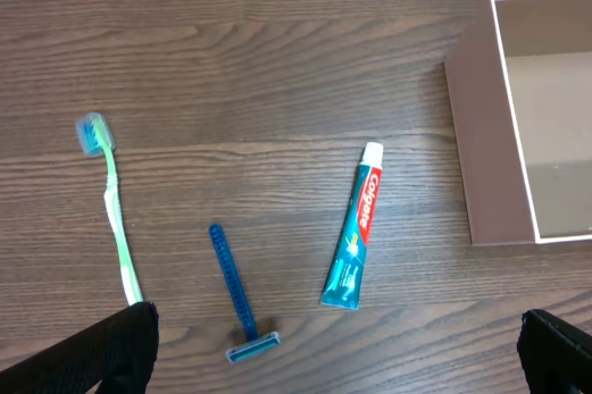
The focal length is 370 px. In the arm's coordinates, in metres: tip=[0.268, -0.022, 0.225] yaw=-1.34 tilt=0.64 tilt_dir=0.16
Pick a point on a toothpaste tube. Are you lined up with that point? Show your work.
Toothpaste tube: pixel (341, 295)
Going straight down, the gripper lands at: (323, 277)
Offset right in the image ≈ 0.015 m
Offset up in the image ≈ -0.014 m
Image right, in the arm's axes = (cos(yaw), sin(yaw)) = (cos(-1.34), sin(-1.34)) = (0.229, -0.973)
Image up, in the arm's axes = (-sin(yaw), cos(yaw)) = (0.973, 0.229)
Move = offset right × image right + offset up × image up = 0.015 × (0.229, -0.973) + (-0.014) × (0.973, 0.229) = (-0.010, -0.018) m
Goal = tip + move = (0.268, -0.022) + (-0.010, -0.018) = (0.258, -0.040) m
Length of the move = √((-0.010)² + (-0.018)²) = 0.021 m
Lined up (within 0.02 m)? 0.021 ≥ 0.02, so no
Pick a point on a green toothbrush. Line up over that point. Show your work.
Green toothbrush: pixel (93, 132)
Going straight down, the gripper lands at: (323, 277)
Offset right in the image ≈ -0.207 m
Offset up in the image ≈ 0.124 m
Image right, in the arm's axes = (cos(yaw), sin(yaw)) = (cos(-1.34), sin(-1.34)) = (0.229, -0.973)
Image up, in the arm's axes = (-sin(yaw), cos(yaw)) = (0.973, 0.229)
Move = offset right × image right + offset up × image up = -0.207 × (0.229, -0.973) + 0.124 × (0.973, 0.229) = (0.073, 0.230) m
Goal = tip + move = (0.268, -0.022) + (0.073, 0.230) = (0.341, 0.208) m
Length of the move = √(0.073² + 0.230²) = 0.241 m
Lined up to begin with (within 0.02 m)? 0.241 ≥ 0.02, so no
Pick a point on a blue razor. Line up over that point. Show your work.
Blue razor: pixel (257, 344)
Going straight down, the gripper lands at: (323, 277)
Offset right in the image ≈ -0.052 m
Offset up in the image ≈ -0.052 m
Image right, in the arm's axes = (cos(yaw), sin(yaw)) = (cos(-1.34), sin(-1.34)) = (0.229, -0.973)
Image up, in the arm's axes = (-sin(yaw), cos(yaw)) = (0.973, 0.229)
Move = offset right × image right + offset up × image up = -0.052 × (0.229, -0.973) + (-0.052) × (0.973, 0.229) = (-0.063, 0.039) m
Goal = tip + move = (0.268, -0.022) + (-0.063, 0.039) = (0.205, 0.017) m
Length of the move = √((-0.063)² + 0.039²) = 0.074 m
Lined up to begin with (within 0.02 m)? 0.074 ≥ 0.02, so no
